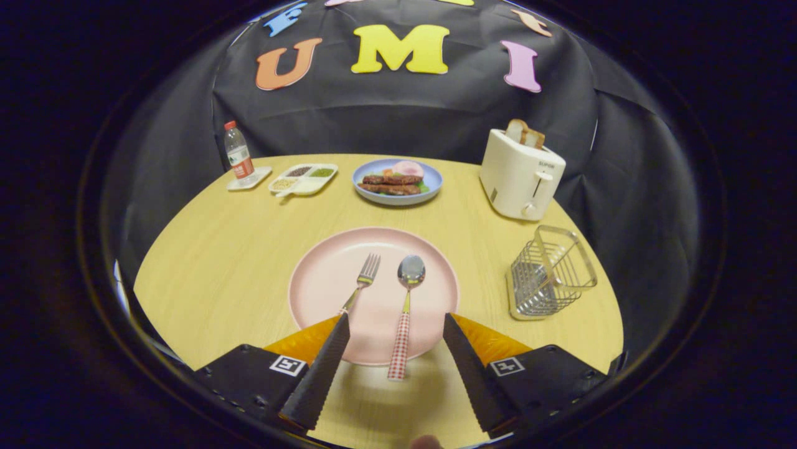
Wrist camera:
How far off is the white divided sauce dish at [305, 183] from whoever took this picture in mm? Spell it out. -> Four hundred fourteen millimetres
